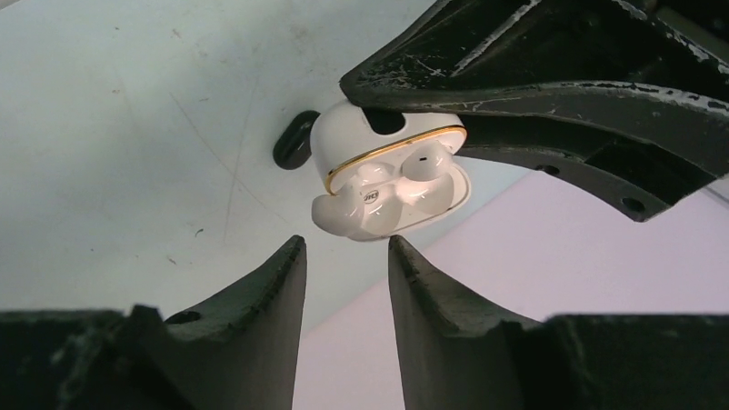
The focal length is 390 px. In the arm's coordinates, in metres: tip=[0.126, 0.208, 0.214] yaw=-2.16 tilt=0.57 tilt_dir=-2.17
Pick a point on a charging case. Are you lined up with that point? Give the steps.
Charging case: pixel (374, 146)
Spot straight below the gripper: (178, 17)
Gap right in the picture ≈ 0.015 m
Gap up in the picture ≈ 0.037 m (as if seen from straight overhead; perspective puts the point's pixel below the landing spot)
Picture right, in the arm's axes = (cos(yaw), sin(yaw)) = (cos(-2.16), sin(-2.16)) = (-0.556, -0.831)
Picture up, in the arm's axes = (-sin(yaw), cos(yaw)) = (0.831, -0.556)
Move = gap right × picture right + gap up × picture up = 0.015 × (-0.556, -0.831) + 0.037 × (0.831, -0.556) = (0.022, -0.033) m
Target = tip + move = (0.126, 0.208) + (0.022, -0.033) = (0.148, 0.175) m
Distance to move = √(0.022² + (-0.033)²) = 0.040 m
Lined up (within 0.02 m)? 0.040 ≥ 0.02, so no
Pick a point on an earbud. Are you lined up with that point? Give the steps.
Earbud: pixel (427, 164)
Spot straight below the gripper: (178, 17)
Gap right in the picture ≈ 0.031 m
Gap up in the picture ≈ 0.028 m (as if seen from straight overhead; perspective puts the point's pixel below the landing spot)
Picture right, in the arm's axes = (cos(yaw), sin(yaw)) = (cos(-2.16), sin(-2.16)) = (-0.556, -0.831)
Picture up, in the arm's axes = (-sin(yaw), cos(yaw)) = (0.831, -0.556)
Move = gap right × picture right + gap up × picture up = 0.031 × (-0.556, -0.831) + 0.028 × (0.831, -0.556) = (0.006, -0.041) m
Target = tip + move = (0.126, 0.208) + (0.006, -0.041) = (0.132, 0.167) m
Distance to move = √(0.006² + (-0.041)²) = 0.041 m
Lined up (within 0.02 m)? 0.041 ≥ 0.02, so no
